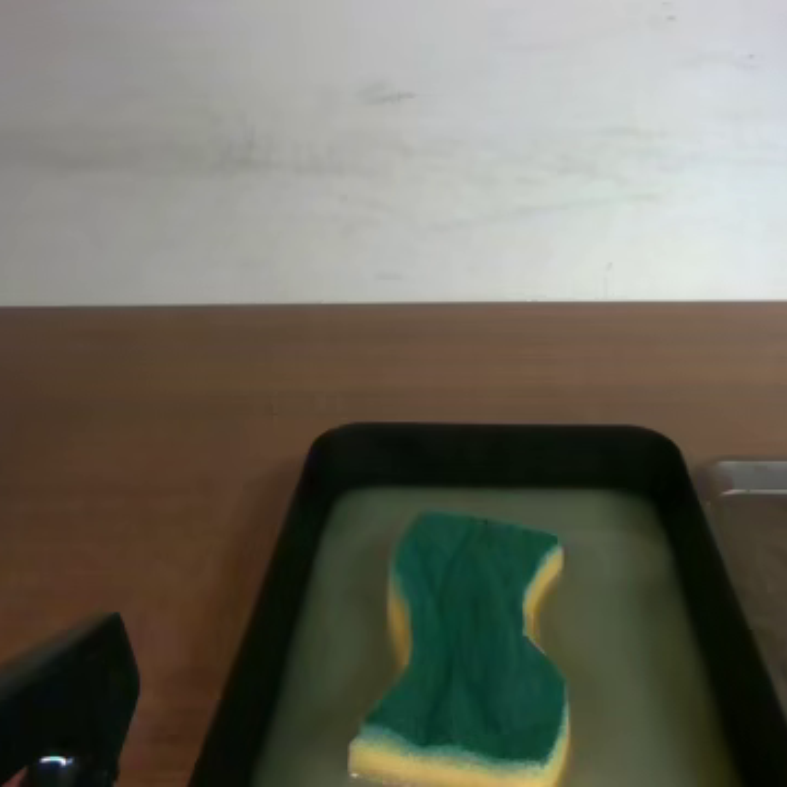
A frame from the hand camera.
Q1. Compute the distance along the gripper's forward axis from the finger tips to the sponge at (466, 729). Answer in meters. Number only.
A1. 0.091

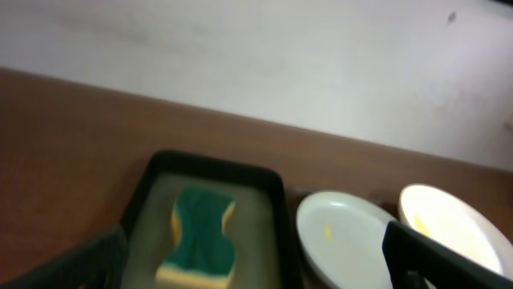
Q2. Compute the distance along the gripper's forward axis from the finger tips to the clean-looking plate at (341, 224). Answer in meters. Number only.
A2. 0.231

